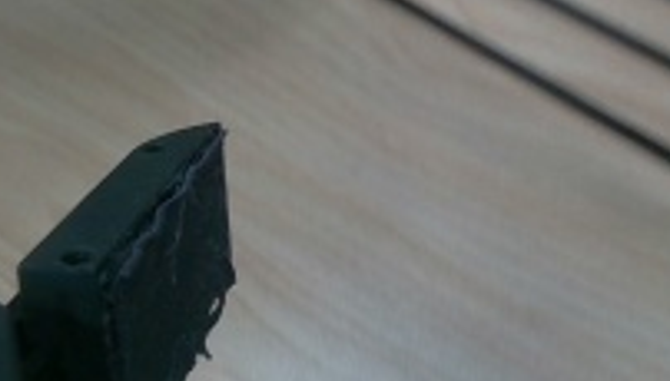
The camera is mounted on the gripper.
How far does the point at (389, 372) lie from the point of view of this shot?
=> ~6.3 in.
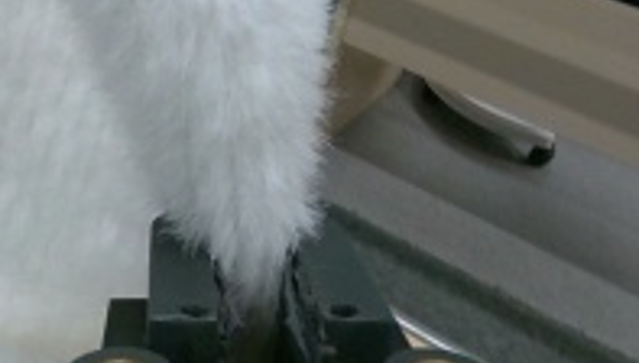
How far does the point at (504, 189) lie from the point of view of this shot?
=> ~70.2 in.
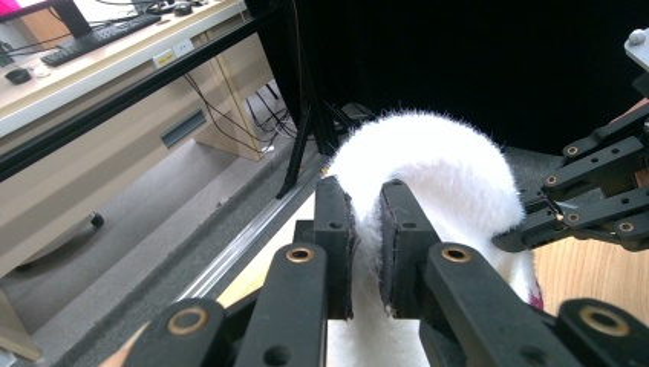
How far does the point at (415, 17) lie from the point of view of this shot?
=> ~46.0 in.
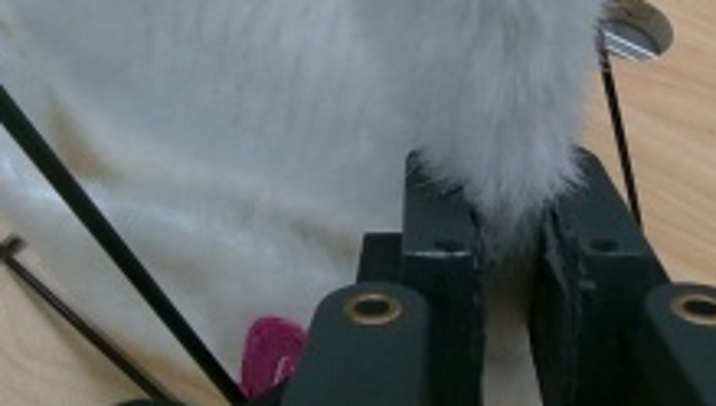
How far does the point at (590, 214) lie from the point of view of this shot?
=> ~3.3 in.
